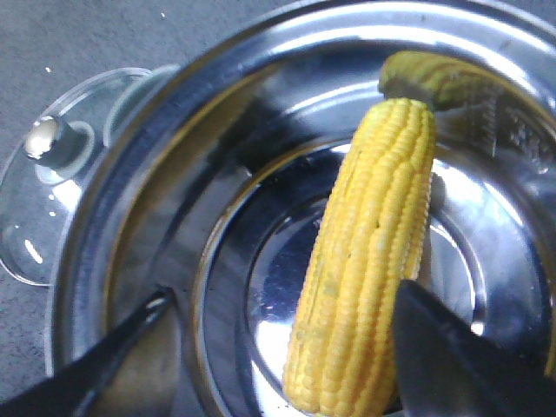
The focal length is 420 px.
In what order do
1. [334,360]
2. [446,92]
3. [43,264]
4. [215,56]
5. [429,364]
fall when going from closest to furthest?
[429,364], [334,360], [446,92], [215,56], [43,264]

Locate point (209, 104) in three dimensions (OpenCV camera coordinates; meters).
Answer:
(-0.037, -0.049, 0.221)

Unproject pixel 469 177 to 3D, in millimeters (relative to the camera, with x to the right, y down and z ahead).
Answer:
(93, -11, 211)

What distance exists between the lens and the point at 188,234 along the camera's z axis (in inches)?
9.41

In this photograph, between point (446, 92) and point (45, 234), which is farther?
point (45, 234)

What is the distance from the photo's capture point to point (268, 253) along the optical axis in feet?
0.82

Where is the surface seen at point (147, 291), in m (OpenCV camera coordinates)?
(-0.069, 0.047, 0.218)

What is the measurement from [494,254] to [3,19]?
70.7 cm

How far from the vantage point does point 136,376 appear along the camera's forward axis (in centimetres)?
8.6

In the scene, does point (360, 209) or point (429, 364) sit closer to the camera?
point (429, 364)

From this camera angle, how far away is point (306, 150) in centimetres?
25.1

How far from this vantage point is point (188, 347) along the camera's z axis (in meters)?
0.23

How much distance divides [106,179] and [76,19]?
16.98 inches

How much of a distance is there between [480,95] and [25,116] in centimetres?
48.5

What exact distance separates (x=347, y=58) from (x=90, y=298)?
16.3 cm

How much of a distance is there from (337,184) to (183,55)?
29.1 cm

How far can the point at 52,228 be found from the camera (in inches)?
15.57

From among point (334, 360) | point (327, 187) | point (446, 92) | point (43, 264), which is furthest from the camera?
point (43, 264)

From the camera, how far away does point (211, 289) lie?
0.795 ft

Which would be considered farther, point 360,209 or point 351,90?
point 351,90

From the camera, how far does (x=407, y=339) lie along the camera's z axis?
10.2cm

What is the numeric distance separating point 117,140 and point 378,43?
132 millimetres

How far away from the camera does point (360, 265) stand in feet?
0.58
